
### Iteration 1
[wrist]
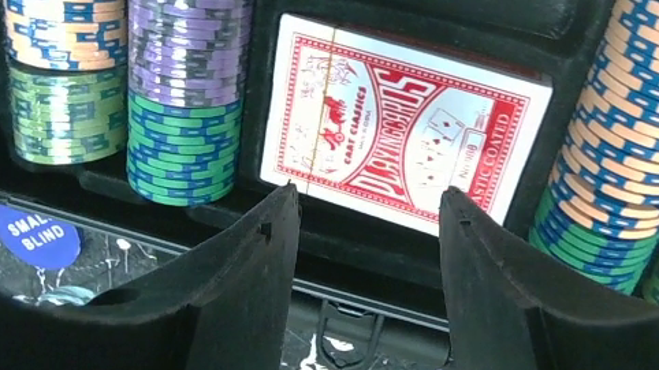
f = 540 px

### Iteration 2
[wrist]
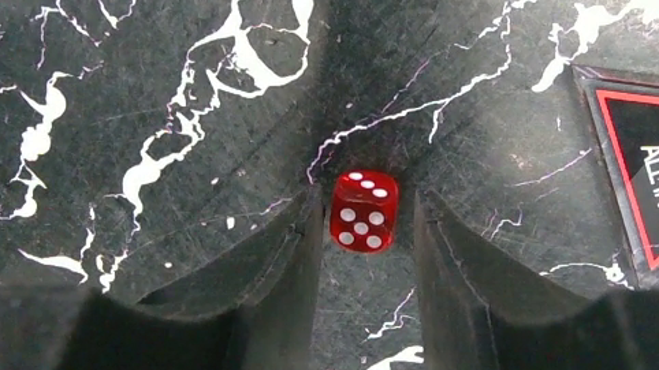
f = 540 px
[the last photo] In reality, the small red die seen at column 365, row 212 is 1.8 cm wide.
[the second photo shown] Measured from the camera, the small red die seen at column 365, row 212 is 14.4 cm away.
